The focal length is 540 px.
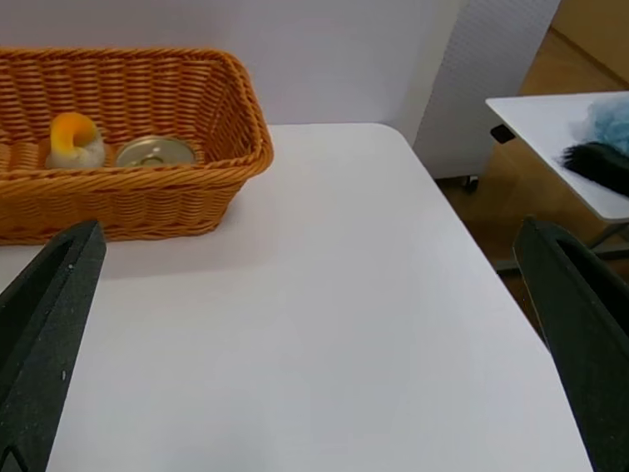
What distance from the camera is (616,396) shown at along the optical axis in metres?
0.093

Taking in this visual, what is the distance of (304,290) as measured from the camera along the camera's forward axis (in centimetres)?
42.1

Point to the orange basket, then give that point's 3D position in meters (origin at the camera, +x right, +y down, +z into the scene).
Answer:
(41,205), at (-0.192, -0.022, 0.364)

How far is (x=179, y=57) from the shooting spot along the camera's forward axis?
1.644ft

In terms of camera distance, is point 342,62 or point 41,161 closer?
point 41,161

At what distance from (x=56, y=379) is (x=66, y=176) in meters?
0.283

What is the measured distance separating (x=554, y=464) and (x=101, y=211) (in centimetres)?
34.7

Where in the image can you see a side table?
(557, 121)

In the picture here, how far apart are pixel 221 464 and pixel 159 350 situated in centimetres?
9.2

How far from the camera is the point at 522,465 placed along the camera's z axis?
1.106 feet

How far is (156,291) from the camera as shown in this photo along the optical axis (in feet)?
1.299

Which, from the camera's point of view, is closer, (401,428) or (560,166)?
(401,428)

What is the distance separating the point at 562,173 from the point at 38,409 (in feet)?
3.761

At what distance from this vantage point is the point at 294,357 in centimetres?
37.1

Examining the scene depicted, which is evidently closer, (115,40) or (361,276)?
(361,276)

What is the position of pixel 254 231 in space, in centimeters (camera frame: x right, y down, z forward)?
(-5.3, -0.4, 46.5)

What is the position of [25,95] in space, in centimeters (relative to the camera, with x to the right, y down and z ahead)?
(-25.9, -12.6, 46.6)

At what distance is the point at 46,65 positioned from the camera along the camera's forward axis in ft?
1.516

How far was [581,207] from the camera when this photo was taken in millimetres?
1961
